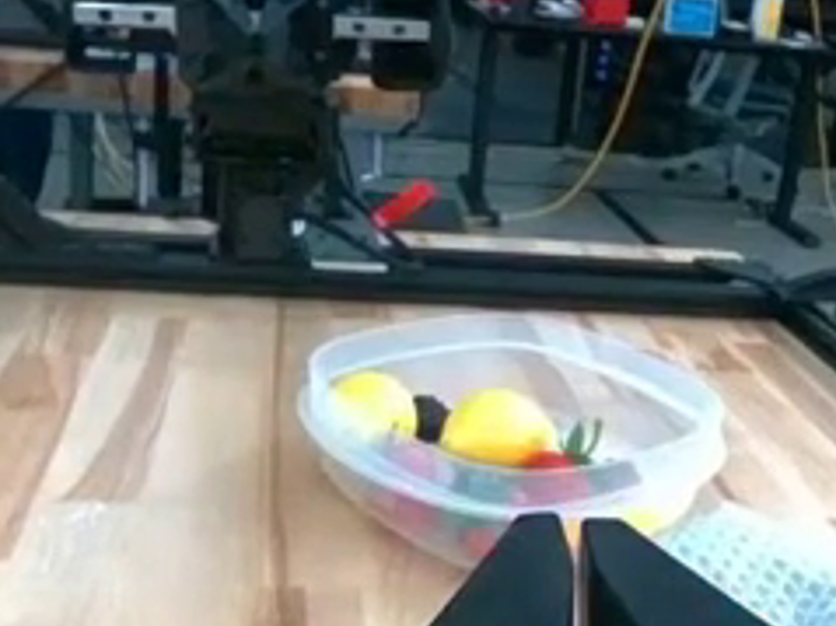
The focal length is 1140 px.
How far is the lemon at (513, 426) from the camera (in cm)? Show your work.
Actual span ≈ 4.8 cm
Opposite edges: (445, 426), (554, 426)
Span in pixels = 554 − 445 = 109 px
Depth = focal length × actual span ÷ span in pixels = 1140 × 4.8 ÷ 109 = 50.2 cm
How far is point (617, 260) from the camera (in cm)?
85.3
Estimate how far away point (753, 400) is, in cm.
65.8
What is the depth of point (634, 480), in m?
0.44
